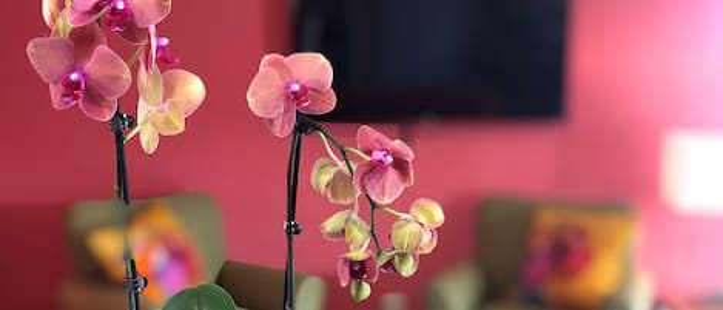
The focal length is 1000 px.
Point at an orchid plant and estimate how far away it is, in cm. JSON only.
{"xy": [346, 173], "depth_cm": 86.8}
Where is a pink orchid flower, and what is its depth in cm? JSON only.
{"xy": [80, 71], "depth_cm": 81.7}
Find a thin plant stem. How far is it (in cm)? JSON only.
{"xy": [339, 162], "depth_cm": 87.6}
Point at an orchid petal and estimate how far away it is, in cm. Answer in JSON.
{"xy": [108, 73], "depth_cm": 82.3}
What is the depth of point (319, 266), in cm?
111.2
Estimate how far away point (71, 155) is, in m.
1.115
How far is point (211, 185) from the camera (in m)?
1.175
